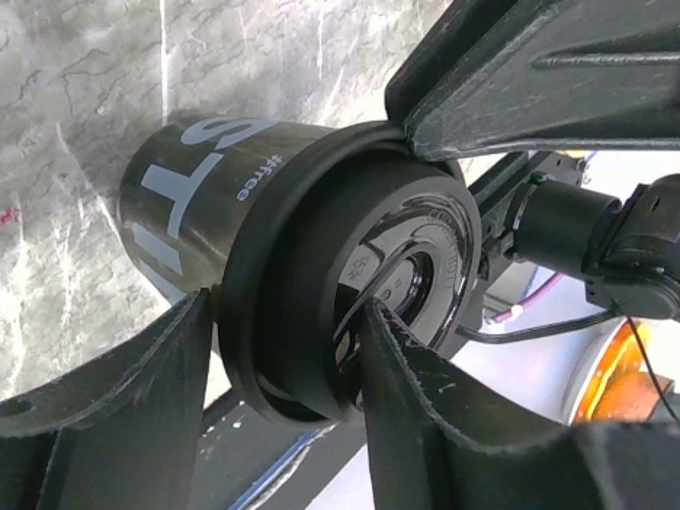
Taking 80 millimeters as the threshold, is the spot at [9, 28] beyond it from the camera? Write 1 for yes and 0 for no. 1
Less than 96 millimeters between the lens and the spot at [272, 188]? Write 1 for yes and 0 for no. 0
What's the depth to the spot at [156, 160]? 178 millimeters
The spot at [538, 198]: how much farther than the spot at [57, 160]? 231 millimeters
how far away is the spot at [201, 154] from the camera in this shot 163 millimeters
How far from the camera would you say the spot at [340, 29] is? 248 millimeters
